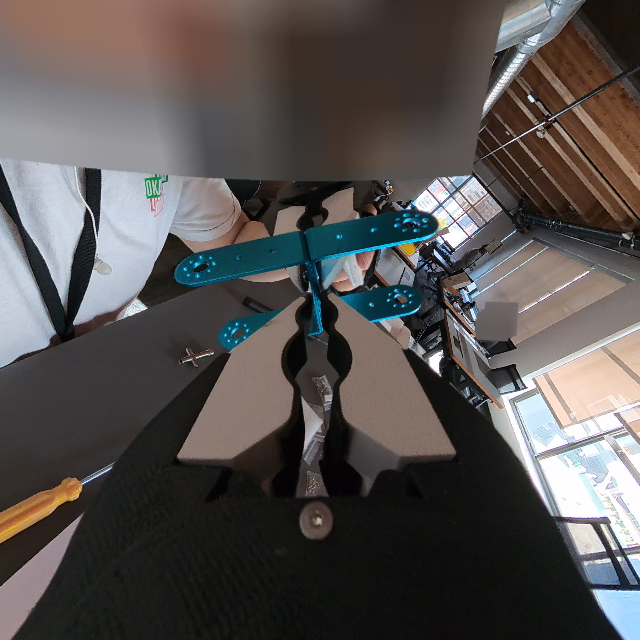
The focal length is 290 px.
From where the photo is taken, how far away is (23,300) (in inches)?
9.14

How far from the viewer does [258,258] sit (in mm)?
139

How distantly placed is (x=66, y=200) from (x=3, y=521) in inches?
9.10

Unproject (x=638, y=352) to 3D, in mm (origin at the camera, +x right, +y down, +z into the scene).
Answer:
(4125, 420, 3680)

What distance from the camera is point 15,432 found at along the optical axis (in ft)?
0.74

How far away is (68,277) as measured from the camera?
267 millimetres

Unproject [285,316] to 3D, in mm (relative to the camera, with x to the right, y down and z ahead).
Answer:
(-14, -1, 114)

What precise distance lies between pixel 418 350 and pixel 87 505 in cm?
431.7

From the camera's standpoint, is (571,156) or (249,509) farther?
(571,156)

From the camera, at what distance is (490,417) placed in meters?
4.44

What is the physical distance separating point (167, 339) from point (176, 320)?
35mm

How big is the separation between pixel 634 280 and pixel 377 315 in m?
6.50

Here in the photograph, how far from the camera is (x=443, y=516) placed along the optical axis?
0.05 metres

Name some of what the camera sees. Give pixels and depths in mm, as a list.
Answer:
- table [90, 386]: 277 mm
- yellow-handled screwdriver [28, 504]: 199 mm
- small cross-shaped metal wrench [196, 356]: 365 mm
- bracket assembly [367, 233]: 138 mm

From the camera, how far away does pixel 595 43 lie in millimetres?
2378

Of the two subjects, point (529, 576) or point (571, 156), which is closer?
point (529, 576)

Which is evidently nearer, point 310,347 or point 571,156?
point 310,347

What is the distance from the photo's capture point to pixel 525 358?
16.044 feet
